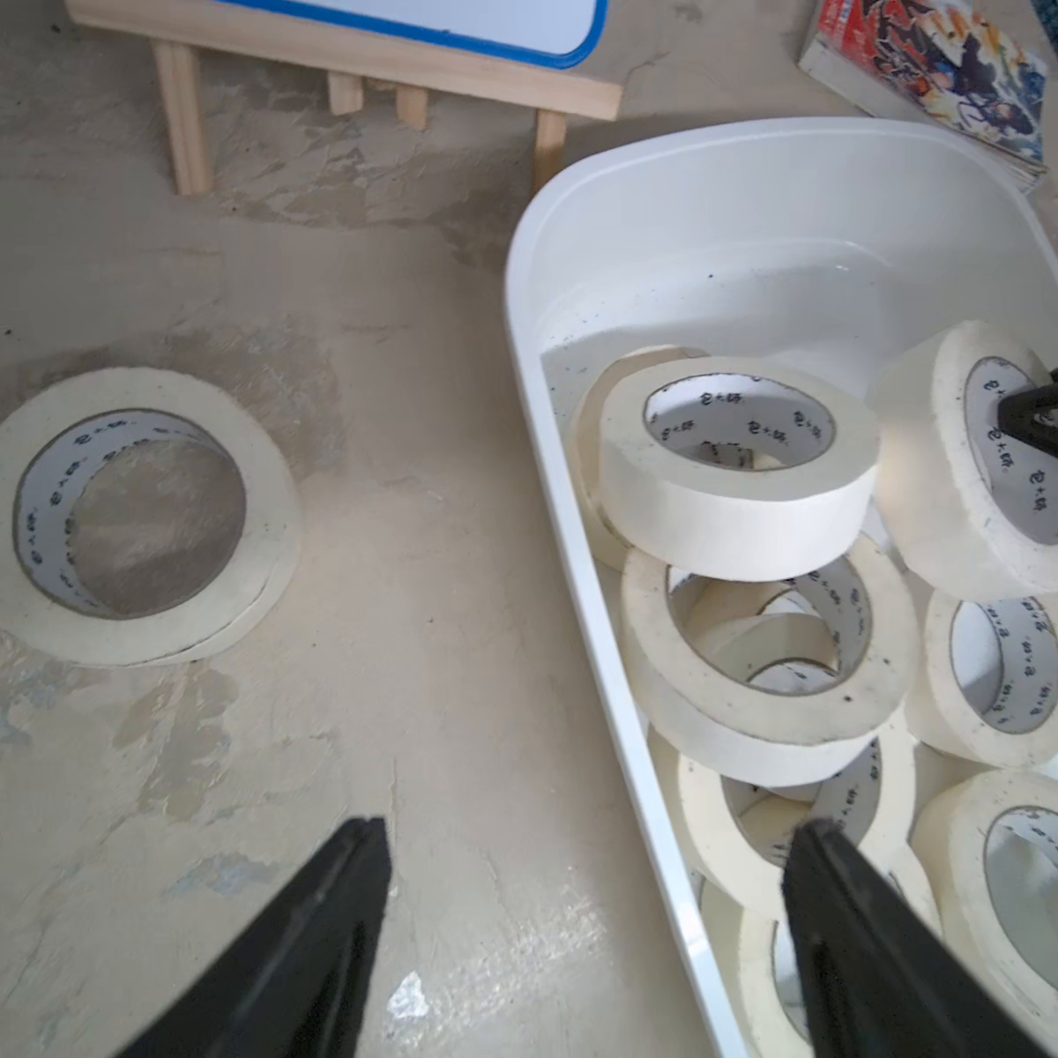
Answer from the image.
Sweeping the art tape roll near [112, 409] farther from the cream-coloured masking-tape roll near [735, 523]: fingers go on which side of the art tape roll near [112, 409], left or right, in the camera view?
Right
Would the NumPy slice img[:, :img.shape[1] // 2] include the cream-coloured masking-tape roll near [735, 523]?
No
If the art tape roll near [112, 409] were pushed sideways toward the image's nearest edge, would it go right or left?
Left
